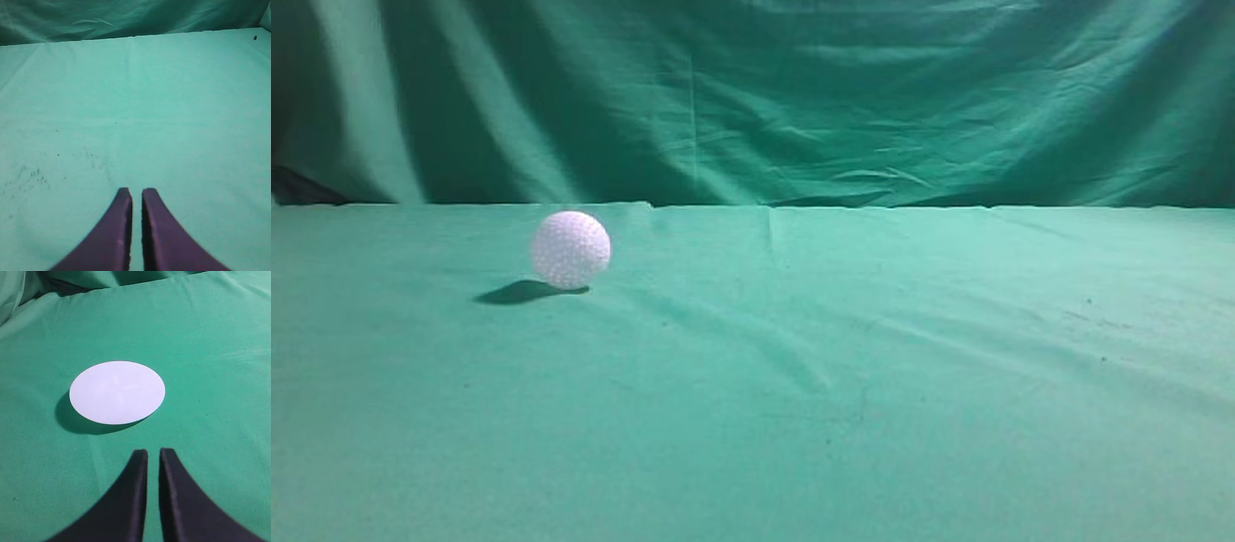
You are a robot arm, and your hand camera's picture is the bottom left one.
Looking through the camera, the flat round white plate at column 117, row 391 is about 35 centimetres away.
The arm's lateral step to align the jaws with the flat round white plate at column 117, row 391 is 4 centimetres left.
